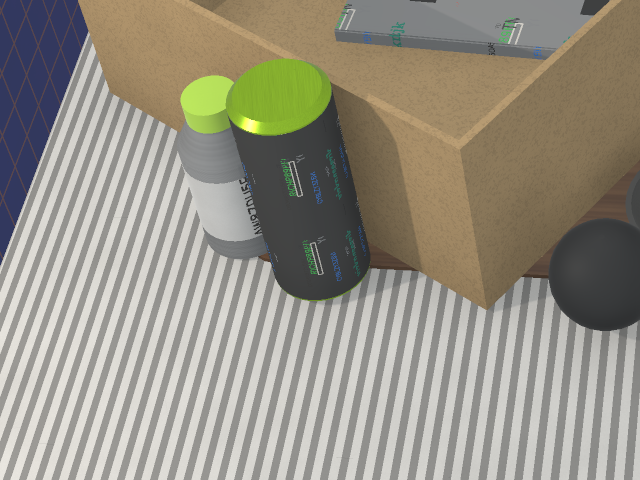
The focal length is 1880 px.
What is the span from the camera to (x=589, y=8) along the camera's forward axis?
1105 millimetres

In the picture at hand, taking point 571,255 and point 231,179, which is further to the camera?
point 231,179

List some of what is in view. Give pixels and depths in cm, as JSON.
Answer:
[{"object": "ball", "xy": [598, 274], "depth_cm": 91.9}]

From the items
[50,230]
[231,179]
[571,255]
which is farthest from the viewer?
[50,230]

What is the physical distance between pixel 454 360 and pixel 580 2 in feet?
0.859

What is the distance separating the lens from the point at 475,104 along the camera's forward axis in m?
1.081

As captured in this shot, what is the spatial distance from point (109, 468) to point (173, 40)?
0.792 ft

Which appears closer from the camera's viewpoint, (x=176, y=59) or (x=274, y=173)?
(x=274, y=173)

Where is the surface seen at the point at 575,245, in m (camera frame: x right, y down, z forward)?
(0.126, 0.003, 0.929)

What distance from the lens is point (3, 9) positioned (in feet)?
5.490

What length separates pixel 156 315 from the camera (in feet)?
3.356

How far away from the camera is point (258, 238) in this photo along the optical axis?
3.366 feet

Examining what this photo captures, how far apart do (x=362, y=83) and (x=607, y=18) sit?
8.11 inches

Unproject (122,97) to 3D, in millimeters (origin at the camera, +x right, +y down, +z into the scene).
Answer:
(-120, -86, 1139)

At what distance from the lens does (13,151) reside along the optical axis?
1700 millimetres

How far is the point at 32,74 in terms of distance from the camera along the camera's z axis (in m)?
1.739

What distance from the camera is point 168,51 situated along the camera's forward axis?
3.450ft

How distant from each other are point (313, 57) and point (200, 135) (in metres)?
0.172
